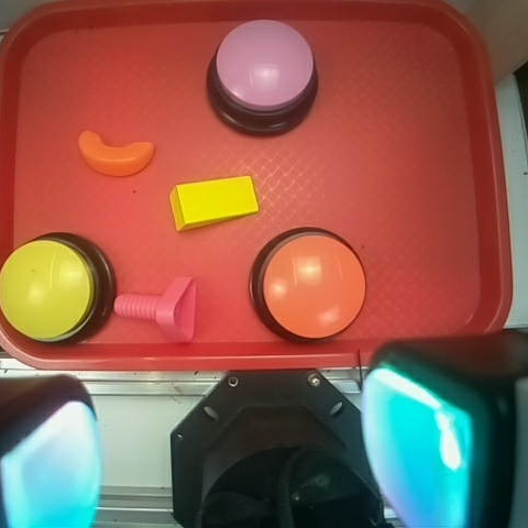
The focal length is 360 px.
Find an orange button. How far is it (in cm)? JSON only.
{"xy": [310, 286], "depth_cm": 25.3}
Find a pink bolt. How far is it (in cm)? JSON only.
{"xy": [164, 307], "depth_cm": 24.6}
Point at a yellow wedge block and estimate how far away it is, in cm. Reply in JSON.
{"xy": [213, 204], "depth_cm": 27.1}
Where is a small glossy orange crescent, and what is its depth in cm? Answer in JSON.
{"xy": [114, 154], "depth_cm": 27.4}
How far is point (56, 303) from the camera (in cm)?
25.7
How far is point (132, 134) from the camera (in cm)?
28.6
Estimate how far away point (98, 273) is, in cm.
26.8
